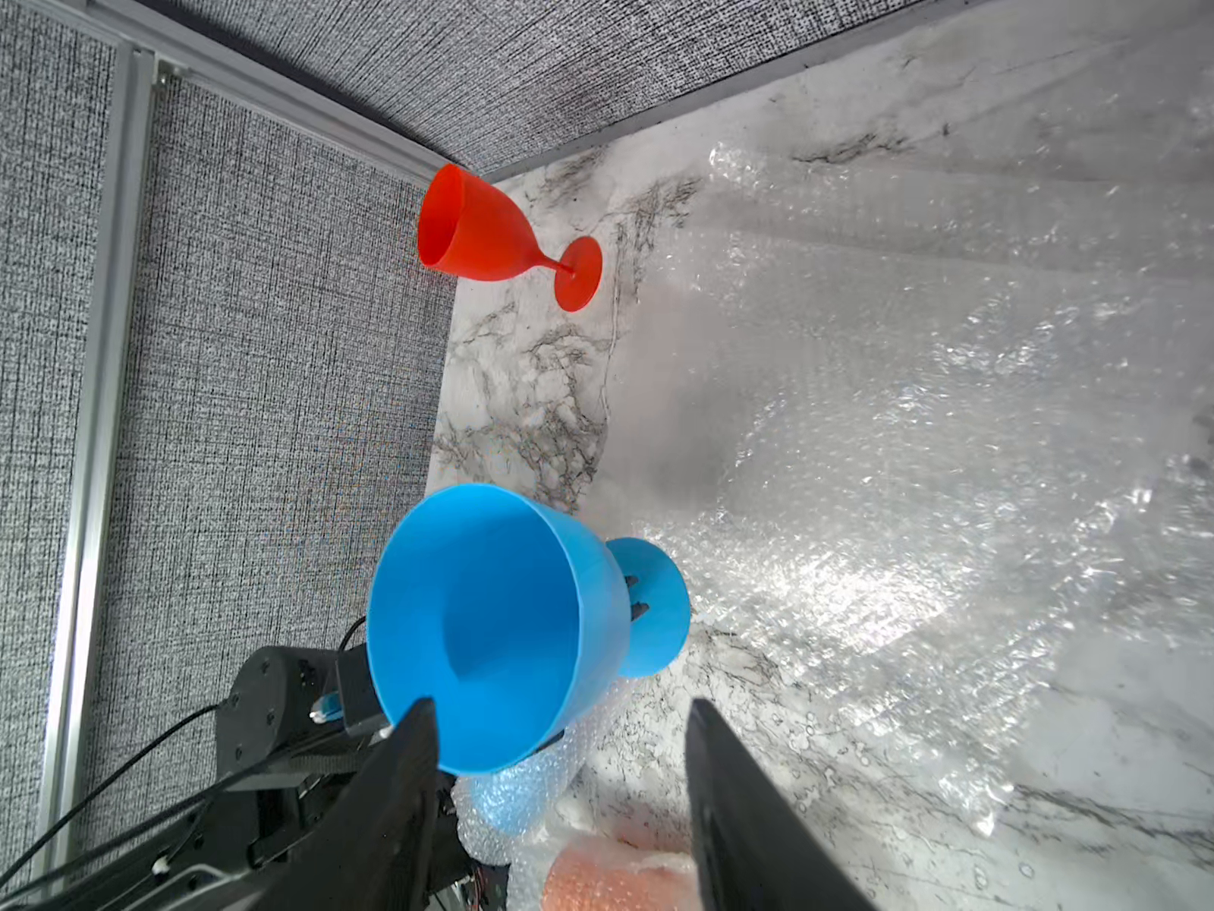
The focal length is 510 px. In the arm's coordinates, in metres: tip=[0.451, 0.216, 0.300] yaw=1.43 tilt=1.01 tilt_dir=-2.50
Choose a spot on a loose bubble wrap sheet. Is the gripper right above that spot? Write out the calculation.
Loose bubble wrap sheet: at (955, 474)
Spot straight below the gripper: (951, 612)
Error right in the picture ≈ 0.010 m
Error up in the picture ≈ 0.072 m
Picture right, in the arm's axes = (cos(yaw), sin(yaw)) = (cos(1.43), sin(1.43)) = (0.140, 0.990)
Picture up, in the arm's axes = (-sin(yaw), cos(yaw)) = (-0.990, 0.140)
Move = error right × picture right + error up × picture up = 0.010 × (0.140, 0.990) + 0.072 × (-0.990, 0.140) = (-0.070, 0.020) m
Goal = tip + move = (0.451, 0.216) + (-0.070, 0.020) = (0.381, 0.236) m
Distance to move = √((-0.070)² + 0.020²) = 0.073 m
Lined up (within 0.02 m)? 0.073 ≥ 0.02, so no
